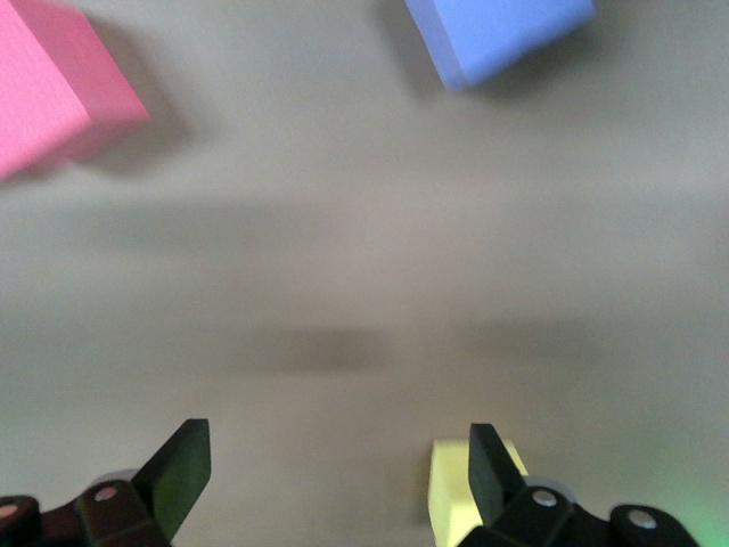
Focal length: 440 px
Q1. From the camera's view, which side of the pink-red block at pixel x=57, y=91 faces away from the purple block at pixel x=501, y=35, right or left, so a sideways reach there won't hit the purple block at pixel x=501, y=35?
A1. left

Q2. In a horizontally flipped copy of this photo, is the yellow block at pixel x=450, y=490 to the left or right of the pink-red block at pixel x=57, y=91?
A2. left

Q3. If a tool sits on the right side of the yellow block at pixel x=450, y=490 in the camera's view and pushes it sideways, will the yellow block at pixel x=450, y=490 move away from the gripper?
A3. no

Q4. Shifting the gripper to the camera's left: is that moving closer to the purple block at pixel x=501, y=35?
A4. no

